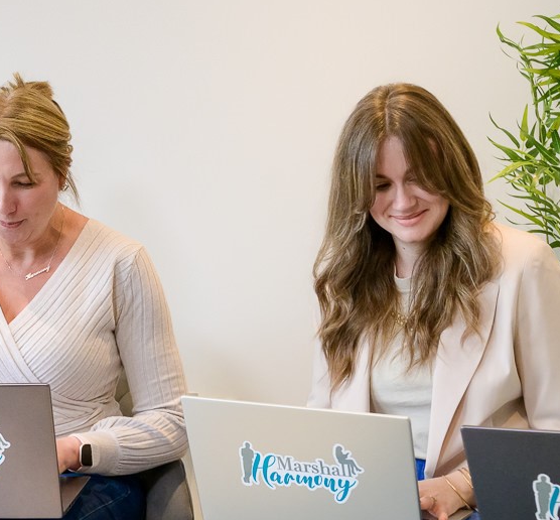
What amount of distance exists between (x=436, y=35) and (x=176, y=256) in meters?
0.78

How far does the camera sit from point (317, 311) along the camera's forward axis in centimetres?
276

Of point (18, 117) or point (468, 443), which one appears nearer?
point (468, 443)

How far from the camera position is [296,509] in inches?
62.7

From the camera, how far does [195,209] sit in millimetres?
2702

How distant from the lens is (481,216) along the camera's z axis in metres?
1.93

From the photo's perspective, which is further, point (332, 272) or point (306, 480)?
point (332, 272)

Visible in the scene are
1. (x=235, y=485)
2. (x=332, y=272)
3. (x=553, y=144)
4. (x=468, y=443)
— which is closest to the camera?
(x=468, y=443)

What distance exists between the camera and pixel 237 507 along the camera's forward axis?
64.8 inches

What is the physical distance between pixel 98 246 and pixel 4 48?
2.28 feet

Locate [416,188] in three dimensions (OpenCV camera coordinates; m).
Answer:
(0.22, -0.11, 1.87)

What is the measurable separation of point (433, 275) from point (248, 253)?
2.85 feet

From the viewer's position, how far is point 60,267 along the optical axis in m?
2.16

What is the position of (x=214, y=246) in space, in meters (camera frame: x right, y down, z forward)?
(-0.15, -0.03, 2.71)

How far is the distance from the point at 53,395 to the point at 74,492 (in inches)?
11.9

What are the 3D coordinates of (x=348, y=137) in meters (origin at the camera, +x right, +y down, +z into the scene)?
(0.11, -0.20, 1.91)

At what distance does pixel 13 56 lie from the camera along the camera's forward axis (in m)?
2.66

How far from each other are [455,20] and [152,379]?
1.14m

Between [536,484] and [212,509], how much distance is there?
21.0 inches

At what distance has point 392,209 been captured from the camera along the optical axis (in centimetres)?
190

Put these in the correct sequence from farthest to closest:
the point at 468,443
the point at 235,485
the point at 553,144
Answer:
1. the point at 553,144
2. the point at 235,485
3. the point at 468,443

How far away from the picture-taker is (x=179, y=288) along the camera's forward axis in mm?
2703

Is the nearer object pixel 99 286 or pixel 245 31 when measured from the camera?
pixel 99 286
